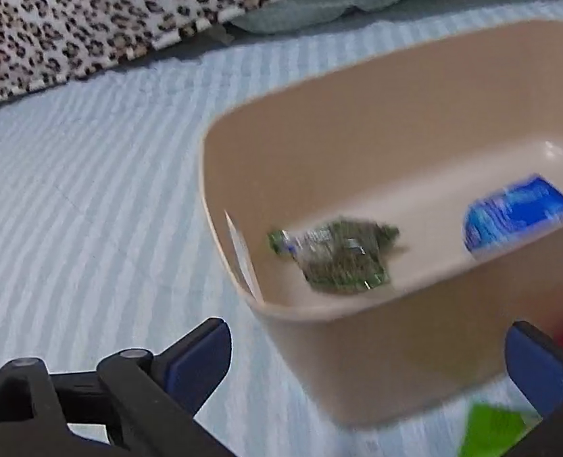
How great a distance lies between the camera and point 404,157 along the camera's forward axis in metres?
0.377

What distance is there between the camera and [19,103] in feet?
2.407

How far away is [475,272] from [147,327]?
242 mm

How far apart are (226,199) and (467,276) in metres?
0.170

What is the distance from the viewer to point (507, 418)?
0.227 metres

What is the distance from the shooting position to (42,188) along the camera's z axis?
0.514 metres

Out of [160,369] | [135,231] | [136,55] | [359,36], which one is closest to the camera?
[160,369]

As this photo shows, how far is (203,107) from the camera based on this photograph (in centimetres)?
57.0

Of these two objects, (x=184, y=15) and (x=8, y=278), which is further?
(x=184, y=15)

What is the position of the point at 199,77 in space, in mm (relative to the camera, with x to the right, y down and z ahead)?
(-108, -189, 617)

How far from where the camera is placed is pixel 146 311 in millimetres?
353

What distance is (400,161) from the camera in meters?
0.378

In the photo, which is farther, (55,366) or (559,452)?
(55,366)

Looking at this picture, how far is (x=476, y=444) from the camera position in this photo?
0.220 meters

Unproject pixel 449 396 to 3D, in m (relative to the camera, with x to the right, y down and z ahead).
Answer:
(0.086, 0.091, 0.248)

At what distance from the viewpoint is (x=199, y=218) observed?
421 mm

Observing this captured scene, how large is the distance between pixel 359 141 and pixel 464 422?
0.212 m

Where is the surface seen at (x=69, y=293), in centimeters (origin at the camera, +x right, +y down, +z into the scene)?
(-17.3, 5.3, 38.2)

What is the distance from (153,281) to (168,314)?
0.039 m

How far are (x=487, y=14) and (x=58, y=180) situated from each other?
58.0cm

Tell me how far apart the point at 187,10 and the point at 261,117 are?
405 millimetres

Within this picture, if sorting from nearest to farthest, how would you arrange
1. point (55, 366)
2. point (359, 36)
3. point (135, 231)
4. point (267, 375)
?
point (267, 375) → point (55, 366) → point (135, 231) → point (359, 36)

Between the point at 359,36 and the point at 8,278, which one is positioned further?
the point at 359,36
